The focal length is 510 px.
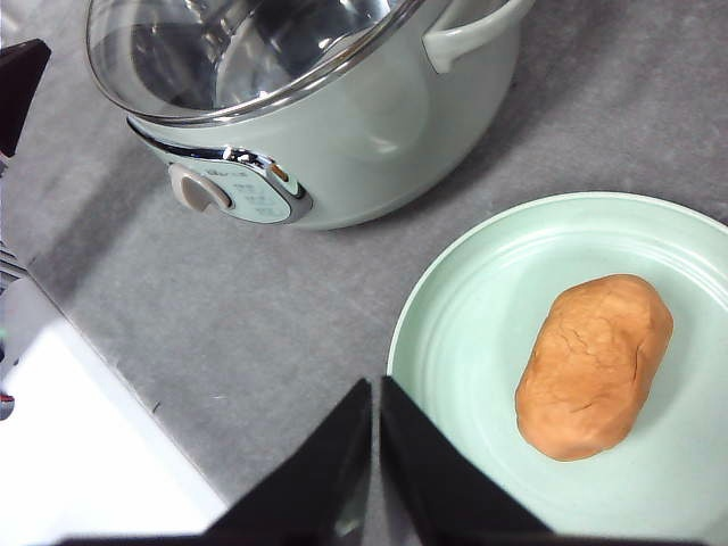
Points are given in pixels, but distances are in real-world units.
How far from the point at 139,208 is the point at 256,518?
0.43 m

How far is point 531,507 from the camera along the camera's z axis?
25.4cm

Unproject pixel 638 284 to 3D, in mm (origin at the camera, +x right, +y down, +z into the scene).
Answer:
(119, 6, 233)

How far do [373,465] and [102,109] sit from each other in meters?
0.46

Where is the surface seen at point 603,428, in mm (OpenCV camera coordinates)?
(95, 65, 214)

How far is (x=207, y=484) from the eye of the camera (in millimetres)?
327

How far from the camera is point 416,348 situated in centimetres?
29.3

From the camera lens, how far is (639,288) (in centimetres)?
23.1

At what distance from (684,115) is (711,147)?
0.085ft

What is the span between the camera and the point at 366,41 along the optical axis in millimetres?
226

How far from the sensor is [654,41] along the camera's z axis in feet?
1.07

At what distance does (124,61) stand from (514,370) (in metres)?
0.29

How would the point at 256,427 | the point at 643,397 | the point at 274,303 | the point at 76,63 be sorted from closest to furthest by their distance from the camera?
the point at 643,397 < the point at 256,427 < the point at 274,303 < the point at 76,63

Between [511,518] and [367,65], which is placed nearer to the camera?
[511,518]

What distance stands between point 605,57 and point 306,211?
0.22m

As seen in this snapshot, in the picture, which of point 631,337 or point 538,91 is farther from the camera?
point 538,91

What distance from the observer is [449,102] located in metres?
0.27

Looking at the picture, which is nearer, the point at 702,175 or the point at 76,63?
the point at 702,175

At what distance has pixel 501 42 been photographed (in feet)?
0.90

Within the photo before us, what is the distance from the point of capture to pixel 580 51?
0.34 metres

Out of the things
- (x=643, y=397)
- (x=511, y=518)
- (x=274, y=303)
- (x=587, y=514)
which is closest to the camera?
(x=511, y=518)

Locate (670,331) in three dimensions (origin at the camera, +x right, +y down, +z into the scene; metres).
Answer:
(0.133, 0.027, 0.232)
